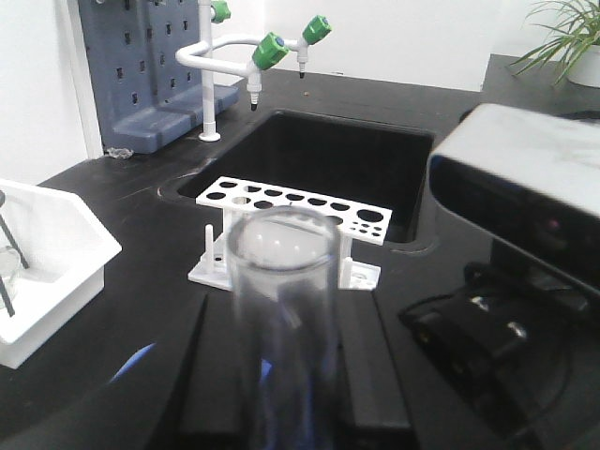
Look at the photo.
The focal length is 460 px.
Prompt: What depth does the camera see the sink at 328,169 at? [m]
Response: 1.166 m.

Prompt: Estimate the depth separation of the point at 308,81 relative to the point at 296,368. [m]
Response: 1.352 m.

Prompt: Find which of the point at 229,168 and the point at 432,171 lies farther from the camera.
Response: The point at 229,168.

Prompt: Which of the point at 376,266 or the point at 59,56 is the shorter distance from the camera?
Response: The point at 376,266.

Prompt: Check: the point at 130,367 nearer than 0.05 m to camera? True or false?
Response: False.

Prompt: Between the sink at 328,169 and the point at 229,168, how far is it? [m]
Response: 0.312 m.

